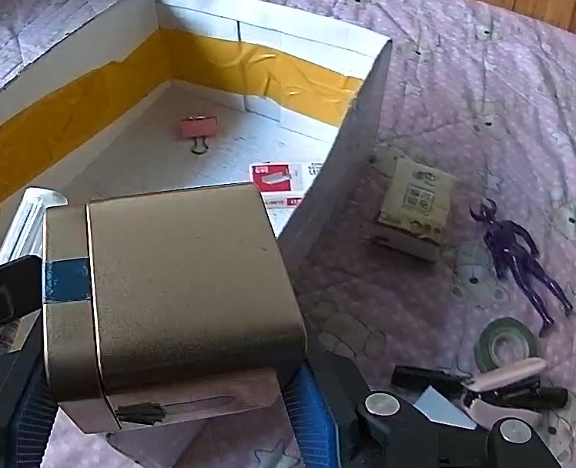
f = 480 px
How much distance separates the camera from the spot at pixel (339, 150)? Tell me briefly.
Close to 26.4 centimetres.

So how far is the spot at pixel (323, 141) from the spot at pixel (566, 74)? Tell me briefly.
Straight line: 35.8 centimetres.

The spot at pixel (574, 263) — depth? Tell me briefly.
Somewhere near 34.7 centimetres.

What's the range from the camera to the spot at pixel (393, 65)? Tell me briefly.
It's about 48.4 centimetres away.

